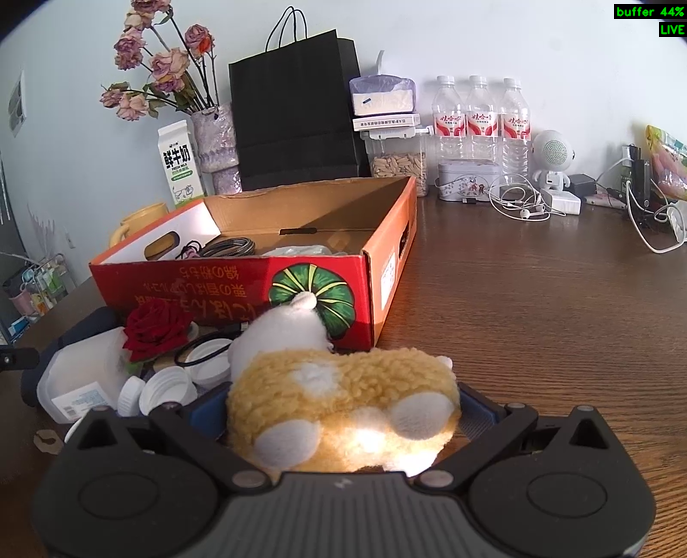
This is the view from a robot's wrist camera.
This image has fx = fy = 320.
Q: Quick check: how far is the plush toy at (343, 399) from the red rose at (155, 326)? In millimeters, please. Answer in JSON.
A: {"result_mm": 163}
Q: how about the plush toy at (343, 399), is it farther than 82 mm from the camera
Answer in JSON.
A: {"result": true}
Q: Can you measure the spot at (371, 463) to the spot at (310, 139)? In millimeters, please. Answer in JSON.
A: {"result_mm": 564}
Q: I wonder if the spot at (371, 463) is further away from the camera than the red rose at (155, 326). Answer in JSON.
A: {"result": false}
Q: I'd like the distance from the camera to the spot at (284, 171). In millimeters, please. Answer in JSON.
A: {"result_mm": 579}
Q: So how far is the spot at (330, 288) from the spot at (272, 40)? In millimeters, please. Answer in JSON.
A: {"result_mm": 679}
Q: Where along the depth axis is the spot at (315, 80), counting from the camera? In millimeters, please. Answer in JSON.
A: {"result_mm": 456}
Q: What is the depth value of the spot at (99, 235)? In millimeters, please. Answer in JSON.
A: {"result_mm": 1064}
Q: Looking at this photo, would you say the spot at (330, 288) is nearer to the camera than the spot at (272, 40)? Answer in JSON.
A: {"result": true}
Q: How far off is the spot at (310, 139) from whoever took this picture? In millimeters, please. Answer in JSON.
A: {"result_mm": 526}
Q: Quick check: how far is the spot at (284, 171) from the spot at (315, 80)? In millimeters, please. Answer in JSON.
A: {"result_mm": 194}
